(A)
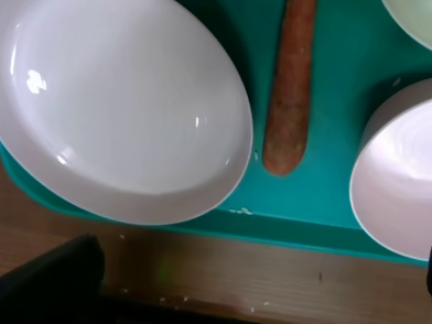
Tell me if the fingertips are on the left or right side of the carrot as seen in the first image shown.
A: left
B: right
A
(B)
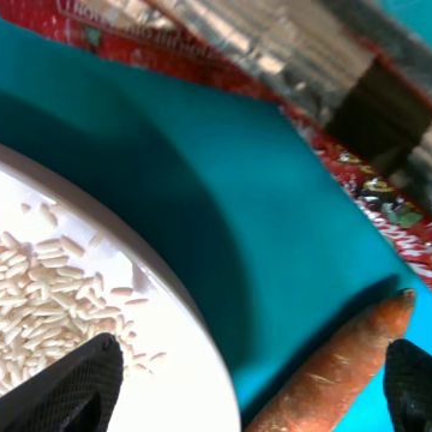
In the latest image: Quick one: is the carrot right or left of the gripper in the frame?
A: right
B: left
A
